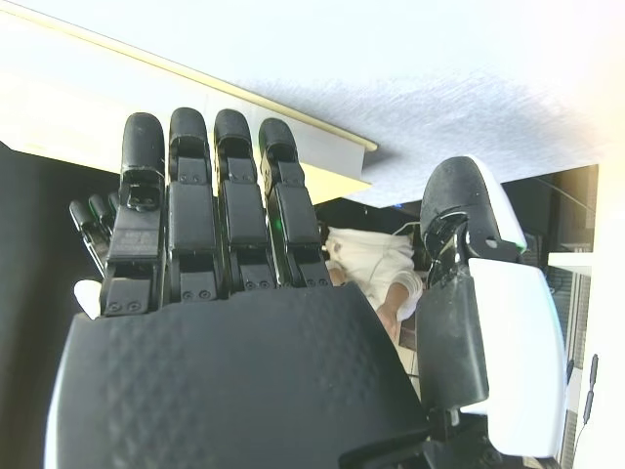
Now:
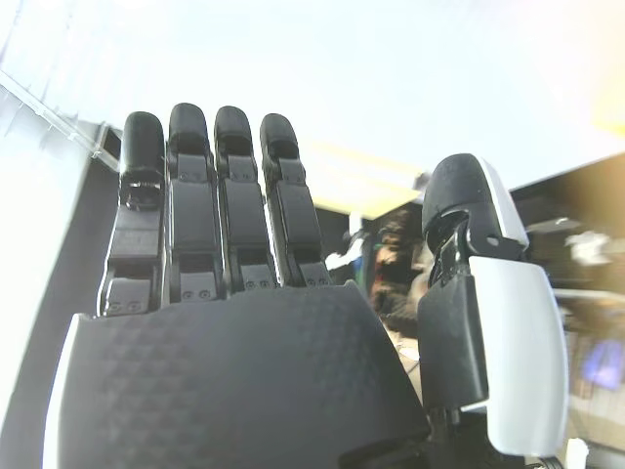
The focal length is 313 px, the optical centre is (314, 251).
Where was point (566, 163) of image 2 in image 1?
[563, 163]
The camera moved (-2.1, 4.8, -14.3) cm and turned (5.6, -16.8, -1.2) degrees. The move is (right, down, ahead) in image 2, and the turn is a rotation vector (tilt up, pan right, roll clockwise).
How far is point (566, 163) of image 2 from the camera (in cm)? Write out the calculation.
Match in image 1: (563, 163)
Lens distortion: too large to triangulate
Estimated depth ≈ 30.1 cm
